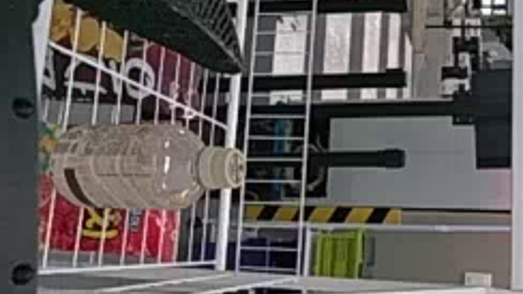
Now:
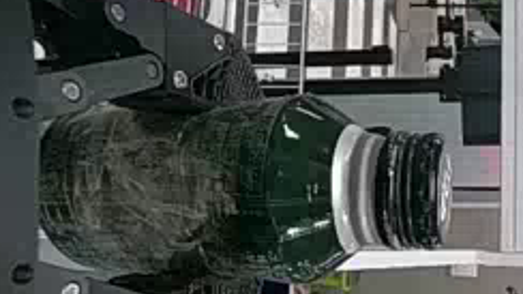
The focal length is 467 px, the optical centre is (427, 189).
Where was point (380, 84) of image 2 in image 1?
[392, 107]
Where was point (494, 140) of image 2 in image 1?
[507, 164]
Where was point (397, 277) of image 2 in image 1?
out of view
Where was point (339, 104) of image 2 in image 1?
[352, 126]
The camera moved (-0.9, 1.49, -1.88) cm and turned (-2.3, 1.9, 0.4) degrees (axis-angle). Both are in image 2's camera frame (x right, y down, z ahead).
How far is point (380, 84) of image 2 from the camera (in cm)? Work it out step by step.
In image 1: (392, 107)
Lens distortion: small
Without the rotation = (392, 107) rotated by (2.3, -1.9, -0.4) degrees = (375, 88)
Shift in x = 375 − 380 = -5 px, too small to triangulate
Depth by eye ≈ 150.3 cm
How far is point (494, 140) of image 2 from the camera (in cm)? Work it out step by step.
In image 1: (507, 164)
Lens distortion: small
Without the rotation = (507, 164) rotated by (2.3, -1.9, -0.4) degrees = (491, 145)
Shift in y = 145 − 140 = 5 px, too small to triangulate
Depth by eye ≈ 159.2 cm
